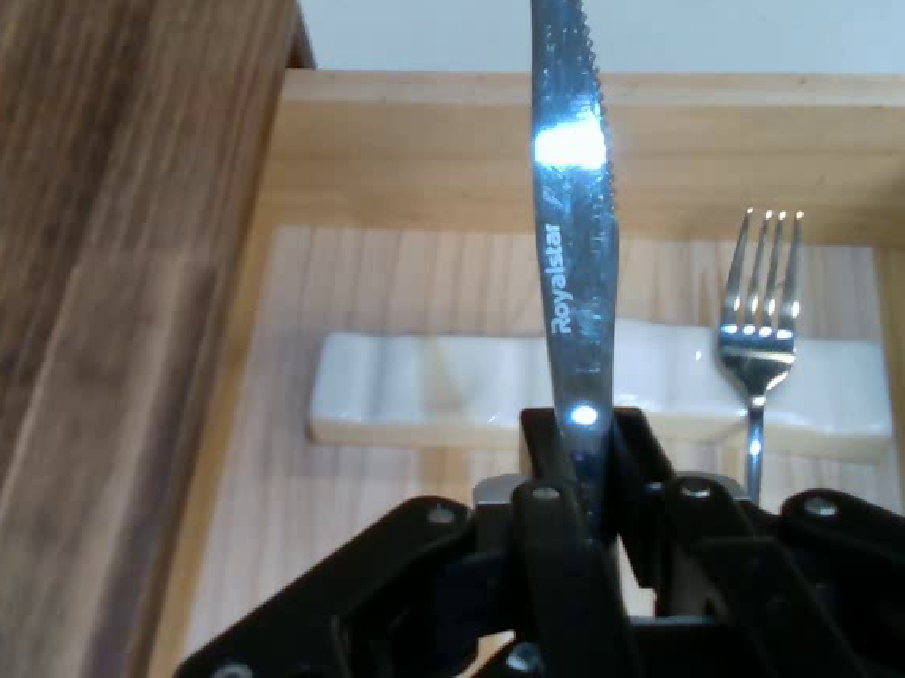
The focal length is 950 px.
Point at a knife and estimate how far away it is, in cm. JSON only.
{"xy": [575, 196], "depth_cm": 17.6}
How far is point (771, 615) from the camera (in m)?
0.099
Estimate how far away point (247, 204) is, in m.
0.324
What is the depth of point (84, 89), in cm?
34.9
